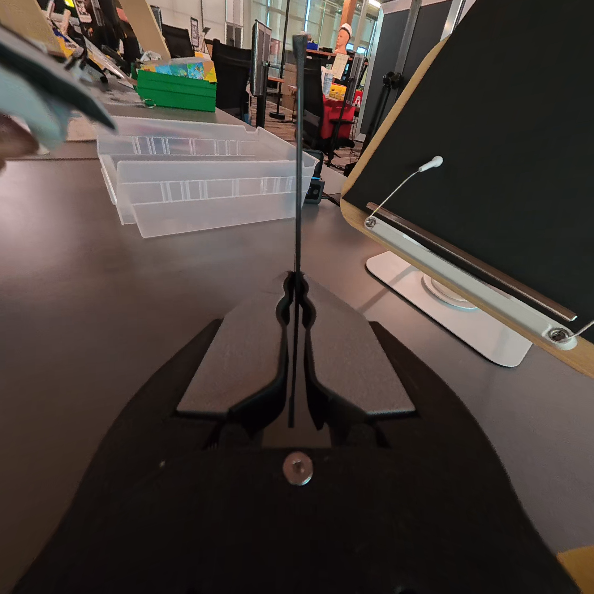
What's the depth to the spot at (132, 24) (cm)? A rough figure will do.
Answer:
I'd estimate 115 cm.
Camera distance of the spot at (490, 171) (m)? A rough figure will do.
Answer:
It's about 0.24 m away.
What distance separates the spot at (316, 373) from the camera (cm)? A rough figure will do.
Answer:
Looks like 7 cm.
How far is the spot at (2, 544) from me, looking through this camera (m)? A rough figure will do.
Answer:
Estimated at 0.13 m.
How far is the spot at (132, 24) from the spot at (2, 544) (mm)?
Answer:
That's roughly 1824 mm.
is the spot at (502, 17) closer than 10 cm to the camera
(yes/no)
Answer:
no
